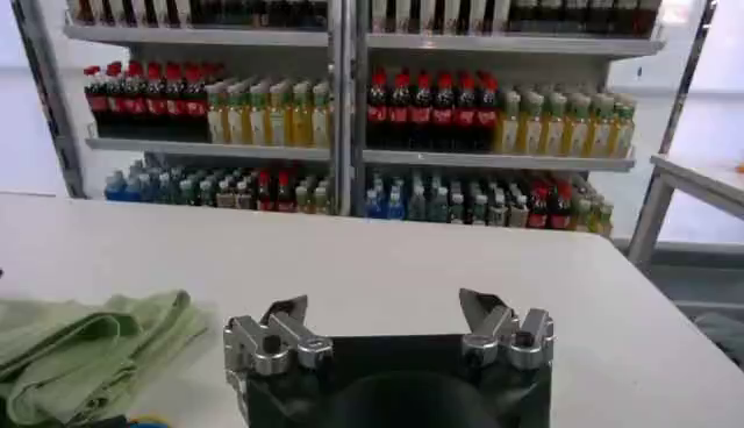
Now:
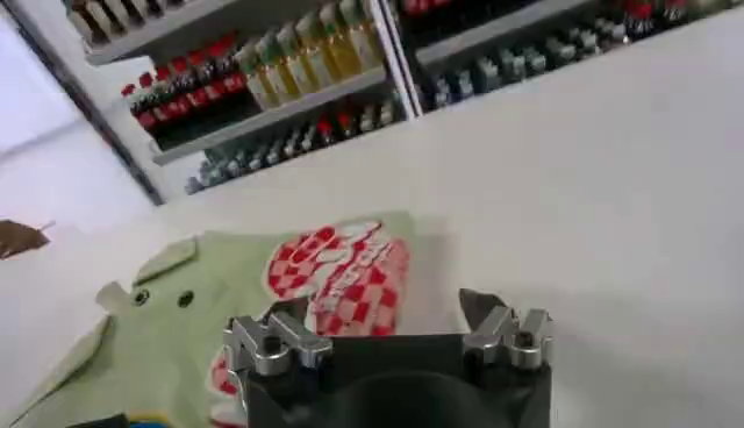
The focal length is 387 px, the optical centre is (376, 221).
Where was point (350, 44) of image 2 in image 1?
[311, 121]
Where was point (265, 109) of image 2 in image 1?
[215, 142]
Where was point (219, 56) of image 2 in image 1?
[192, 80]
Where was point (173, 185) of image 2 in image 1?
[97, 171]
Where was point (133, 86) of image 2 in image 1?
[98, 69]
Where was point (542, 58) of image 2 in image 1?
[460, 195]
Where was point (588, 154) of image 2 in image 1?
[394, 299]
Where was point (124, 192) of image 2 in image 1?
[41, 153]
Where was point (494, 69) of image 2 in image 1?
[421, 189]
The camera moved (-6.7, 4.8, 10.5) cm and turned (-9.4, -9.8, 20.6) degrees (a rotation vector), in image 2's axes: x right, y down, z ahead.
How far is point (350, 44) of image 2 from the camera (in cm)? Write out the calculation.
Same point in image 1: (311, 121)
Lens distortion: small
Without the rotation = (311, 121) rotated by (9.4, 9.8, -20.6) degrees = (332, 73)
Shift in y = 73 - 44 = 29 px
Pixels from centre = 73 - 221 = -148 px
Depth = (focal length * move down - pixels from centre * move ahead) / shift = (387 * 4.8 - (-148) * 10.5) / 29 = (1857.6 - (-1554)) / 29 = 3411.6 / 29 = 117.6 cm
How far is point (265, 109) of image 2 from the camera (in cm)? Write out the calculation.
Same point in image 1: (215, 142)
Lens distortion: small
Without the rotation = (215, 142) rotated by (9.4, 9.8, -20.6) degrees = (255, 131)
Shift in y = 131 - 109 = 22 px
Pixels from centre = 131 - 221 = -90 px
Depth = (focal length * move down - pixels from centre * move ahead) / shift = (387 * 4.8 - (-90) * 10.5) / 22 = (1857.6 - (-945)) / 22 = 2802.6 / 22 = 127.4 cm
